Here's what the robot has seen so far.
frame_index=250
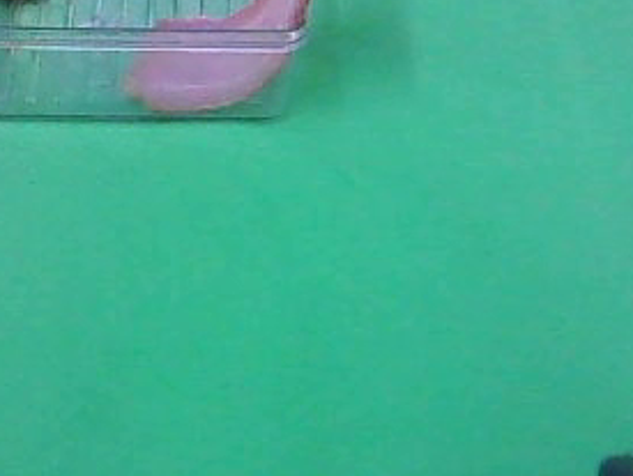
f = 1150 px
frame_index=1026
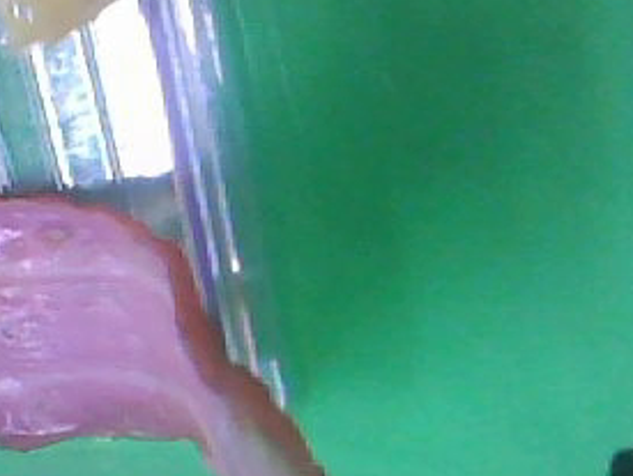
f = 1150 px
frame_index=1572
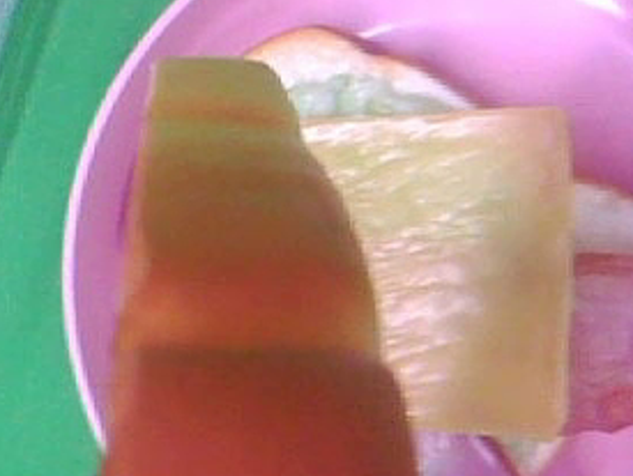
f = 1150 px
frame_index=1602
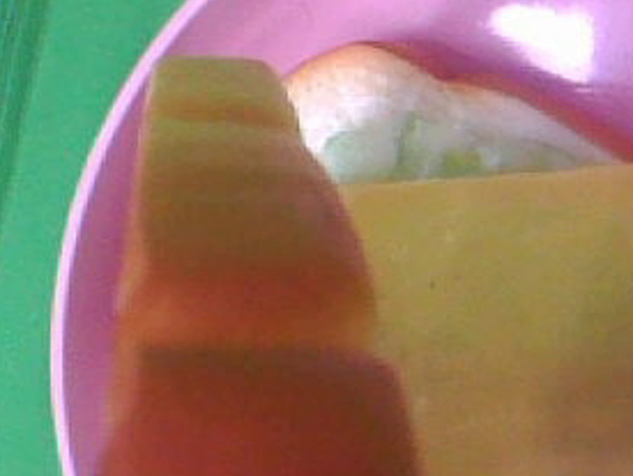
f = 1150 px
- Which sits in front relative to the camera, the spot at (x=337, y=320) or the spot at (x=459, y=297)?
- The spot at (x=337, y=320)
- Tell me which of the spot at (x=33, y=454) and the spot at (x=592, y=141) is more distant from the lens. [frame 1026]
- The spot at (x=33, y=454)
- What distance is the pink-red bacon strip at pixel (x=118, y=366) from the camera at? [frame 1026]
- 192mm
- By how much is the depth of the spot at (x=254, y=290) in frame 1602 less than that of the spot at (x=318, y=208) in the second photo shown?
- 118mm
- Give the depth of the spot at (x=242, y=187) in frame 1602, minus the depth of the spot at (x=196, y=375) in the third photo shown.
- 26mm
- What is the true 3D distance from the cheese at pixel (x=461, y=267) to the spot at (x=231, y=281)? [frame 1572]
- 223mm
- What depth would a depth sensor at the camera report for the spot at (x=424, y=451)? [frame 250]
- 355mm
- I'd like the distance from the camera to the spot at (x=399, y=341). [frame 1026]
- 205mm
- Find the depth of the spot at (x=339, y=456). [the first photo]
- 352mm
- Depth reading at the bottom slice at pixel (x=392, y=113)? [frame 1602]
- 220mm
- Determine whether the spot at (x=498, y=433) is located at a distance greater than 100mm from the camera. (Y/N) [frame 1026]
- Y
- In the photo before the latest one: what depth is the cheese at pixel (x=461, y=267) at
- 299mm
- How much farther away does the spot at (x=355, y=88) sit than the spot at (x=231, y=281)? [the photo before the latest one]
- 232mm
